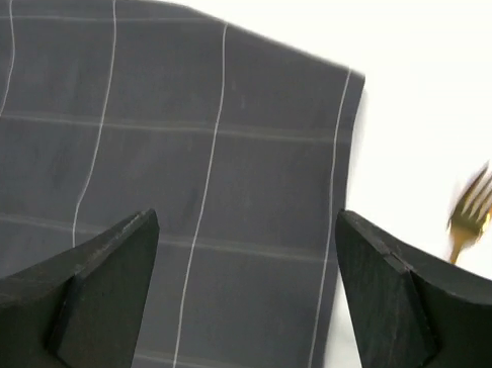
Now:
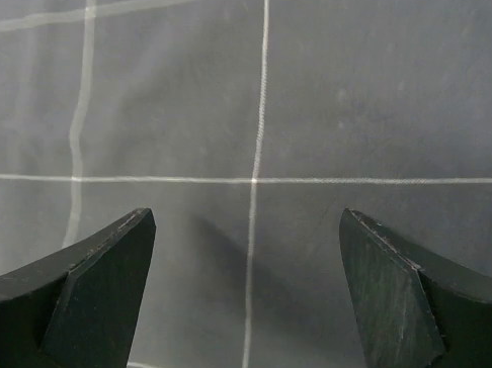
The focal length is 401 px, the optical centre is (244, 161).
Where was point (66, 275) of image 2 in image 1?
on the gripper
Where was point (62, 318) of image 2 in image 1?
on the gripper
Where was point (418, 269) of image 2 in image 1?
on the gripper
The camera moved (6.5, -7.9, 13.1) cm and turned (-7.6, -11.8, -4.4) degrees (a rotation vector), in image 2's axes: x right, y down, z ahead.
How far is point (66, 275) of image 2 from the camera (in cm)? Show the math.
Same point in image 1: it moves with the camera, so can't triangulate
Depth ≈ 8.3 cm
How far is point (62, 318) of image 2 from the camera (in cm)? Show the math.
Same point in image 1: it moves with the camera, so can't triangulate
Depth ≈ 7.8 cm
